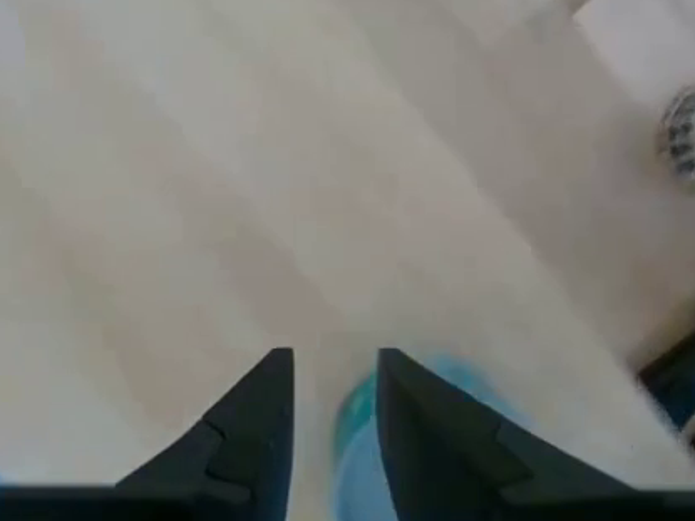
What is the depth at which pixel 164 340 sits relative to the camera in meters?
0.178

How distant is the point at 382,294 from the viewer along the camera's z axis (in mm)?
179

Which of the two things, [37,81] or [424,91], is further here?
[424,91]

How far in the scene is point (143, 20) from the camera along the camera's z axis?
0.534 ft

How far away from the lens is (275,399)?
0.249 feet

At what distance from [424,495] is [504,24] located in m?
0.292

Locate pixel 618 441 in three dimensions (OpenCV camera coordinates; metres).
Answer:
(0.091, 0.061, 0.191)

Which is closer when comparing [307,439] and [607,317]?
[307,439]

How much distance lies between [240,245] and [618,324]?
0.854ft

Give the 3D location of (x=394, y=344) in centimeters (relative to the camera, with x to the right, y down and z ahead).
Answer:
(1.5, 2.8, 18.2)

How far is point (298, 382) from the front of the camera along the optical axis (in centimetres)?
18.3

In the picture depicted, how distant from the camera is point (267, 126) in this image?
16.9 cm

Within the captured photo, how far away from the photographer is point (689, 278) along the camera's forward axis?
33.9 centimetres

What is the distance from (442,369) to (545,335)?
1.36 inches

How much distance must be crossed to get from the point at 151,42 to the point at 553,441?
0.185 meters

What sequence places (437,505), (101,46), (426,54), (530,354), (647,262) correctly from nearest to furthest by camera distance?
(437,505) → (101,46) → (530,354) → (426,54) → (647,262)

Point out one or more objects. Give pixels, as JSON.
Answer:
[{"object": "teal can", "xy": [360, 461]}]

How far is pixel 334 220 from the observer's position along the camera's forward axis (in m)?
0.175
